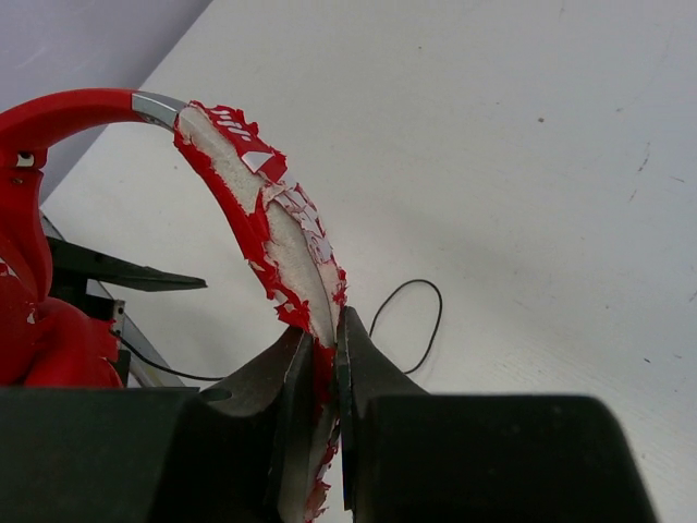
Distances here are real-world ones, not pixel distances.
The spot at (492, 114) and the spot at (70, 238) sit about twenty-seven inches from each other.
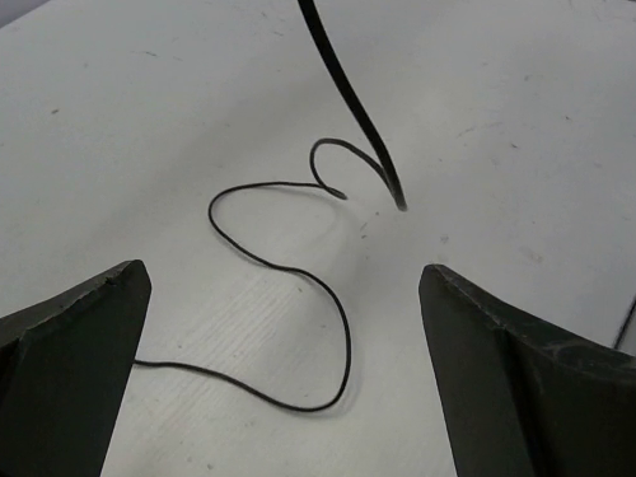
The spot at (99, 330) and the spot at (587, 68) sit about seventeen inches from each other.
